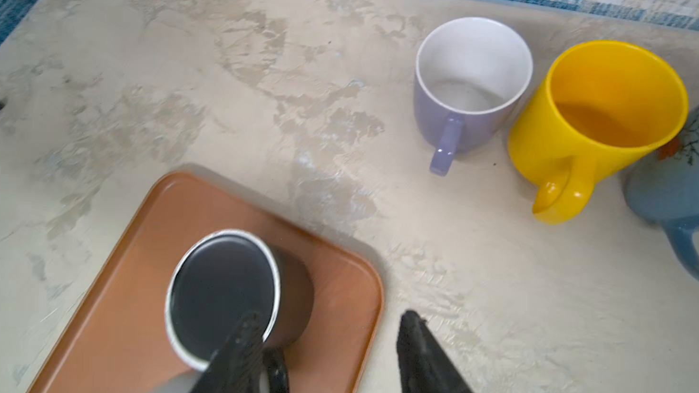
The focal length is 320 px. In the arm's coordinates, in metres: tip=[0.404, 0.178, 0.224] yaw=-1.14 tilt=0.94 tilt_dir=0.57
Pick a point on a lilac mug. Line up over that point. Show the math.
Lilac mug: at (473, 64)
Spot straight below the gripper: (371, 325)
Offset right in the image ≈ 0.114 m
Offset up in the image ≈ 0.207 m
Image right, in the arm's axes = (cos(yaw), sin(yaw)) = (cos(-1.14), sin(-1.14)) = (0.418, -0.909)
Image up, in the arm's axes = (-sin(yaw), cos(yaw)) = (0.909, 0.418)
Move = offset right × image right + offset up × image up = 0.114 × (0.418, -0.909) + 0.207 × (0.909, 0.418) = (0.236, -0.017) m
Goal = tip + move = (0.404, 0.178) + (0.236, -0.017) = (0.640, 0.161) m
Length of the move = √(0.236² + (-0.017)²) = 0.237 m
Already lined up (within 0.02 m)? 0.237 ≥ 0.02, so no
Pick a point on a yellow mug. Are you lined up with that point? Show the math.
Yellow mug: at (606, 108)
Spot straight below the gripper: (371, 325)
Offset right in the image ≈ 0.209 m
Offset up in the image ≈ 0.150 m
Image right, in the arm's axes = (cos(yaw), sin(yaw)) = (cos(-1.14), sin(-1.14)) = (0.418, -0.909)
Image up, in the arm's axes = (-sin(yaw), cos(yaw)) = (0.909, 0.418)
Move = offset right × image right + offset up × image up = 0.209 × (0.418, -0.909) + 0.150 × (0.909, 0.418) = (0.224, -0.127) m
Goal = tip + move = (0.404, 0.178) + (0.224, -0.127) = (0.628, 0.051) m
Length of the move = √(0.224² + (-0.127)²) = 0.257 m
Lined up (within 0.02 m)? 0.257 ≥ 0.02, so no
